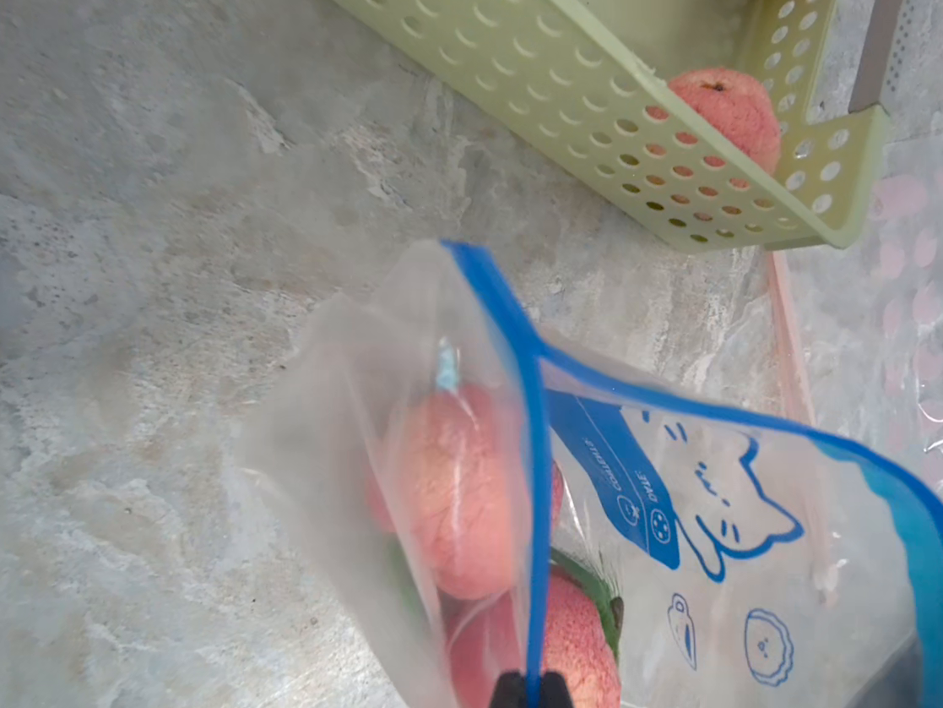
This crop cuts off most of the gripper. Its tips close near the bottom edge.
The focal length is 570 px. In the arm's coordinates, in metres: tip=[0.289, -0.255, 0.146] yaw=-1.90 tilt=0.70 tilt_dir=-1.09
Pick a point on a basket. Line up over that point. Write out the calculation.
Basket: at (524, 33)
Spot straight below the gripper: (355, 523)
Offset right in the image ~ 0.038 m
Offset up in the image ~ 0.150 m
Image right, in the arm's axes = (cos(yaw), sin(yaw)) = (cos(-1.90), sin(-1.90)) = (-0.323, -0.946)
Image up, in the arm's axes = (-sin(yaw), cos(yaw)) = (0.946, -0.323)
Move = offset right * image right + offset up * image up = 0.038 * (-0.323, -0.946) + 0.150 * (0.946, -0.323) = (0.130, -0.084) m
Target = tip + move = (0.289, -0.255) + (0.130, -0.084) = (0.419, -0.339) m
Distance to move = sqrt(0.130**2 + (-0.084)**2) = 0.155 m
Lined up before moving (within 0.02 m)? 0.155 >= 0.02, so no
